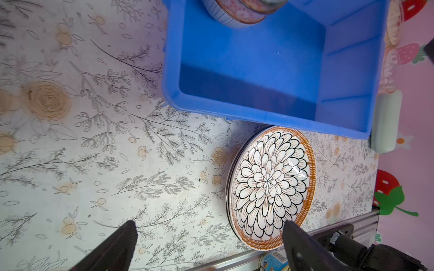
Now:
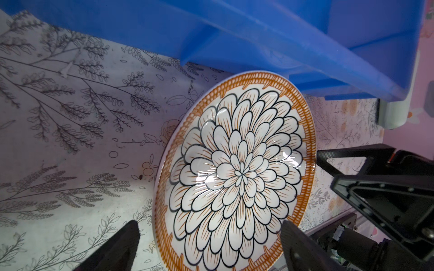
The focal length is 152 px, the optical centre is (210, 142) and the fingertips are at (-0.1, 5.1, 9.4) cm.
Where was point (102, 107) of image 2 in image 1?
[185, 141]
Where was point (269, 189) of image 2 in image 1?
[284, 194]
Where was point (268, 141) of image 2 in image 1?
[284, 161]
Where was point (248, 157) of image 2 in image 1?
[272, 171]
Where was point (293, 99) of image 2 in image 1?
[301, 138]
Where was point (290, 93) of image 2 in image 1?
[298, 135]
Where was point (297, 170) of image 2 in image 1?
[303, 182]
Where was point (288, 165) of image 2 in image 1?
[297, 179]
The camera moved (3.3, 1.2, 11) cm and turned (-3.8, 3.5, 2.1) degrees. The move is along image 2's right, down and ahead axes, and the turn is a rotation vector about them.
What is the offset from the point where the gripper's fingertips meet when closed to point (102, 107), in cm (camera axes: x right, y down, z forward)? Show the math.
Same point in image 1: (185, 141)
Lens distortion: small
With the camera's turn undone = (185, 141) rotated by (3.8, -3.5, -2.1) degrees = (175, 132)
Disparity in x = 175 - 102 = 73 px
Pixels from centre = 175 - 210 = -35 px
Depth = (focal length * move right - pixels from centre * move ahead) / disparity = (152 * 3.3 - (-35) * 11) / 73 = (501.6 - (-385)) / 73 = 886.6 / 73 = 12.1 cm
Right of the camera = (x - centre x) * depth / focal length = (102 - 210) * 12.1 / 152 = -8.6 cm
Down from the camera = (y - centre y) * depth / focal length = (107 - 142) * 12.1 / 152 = -2.8 cm
Offset = (right, down, depth) - fingertips = (-8.6, -2.8, 12.1) - (-0.1, 5.1, 9.4) = (-8.5, -7.9, 2.7) cm
Would closing now pinch that exact spot? no
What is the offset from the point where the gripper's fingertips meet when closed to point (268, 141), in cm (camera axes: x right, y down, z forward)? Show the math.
Same point in image 1: (284, 161)
Lens distortion: small
With the camera's turn undone = (284, 161) rotated by (3.8, -3.5, -2.1) degrees = (273, 148)
Disparity in y = 148 - 141 = 7 px, too small to triangulate
Estimated depth ~ 18.9 cm
Right of the camera = (x - centre x) * depth / focal length = (268 - 210) * 18.9 / 152 = 7.2 cm
Down from the camera = (y - centre y) * depth / focal length = (141 - 142) * 18.9 / 152 = -0.1 cm
Offset = (right, down, depth) - fingertips = (7.2, -0.1, 18.9) - (-0.1, 5.1, 9.4) = (7.3, -5.2, 9.5) cm
Would closing now pinch that exact spot? no
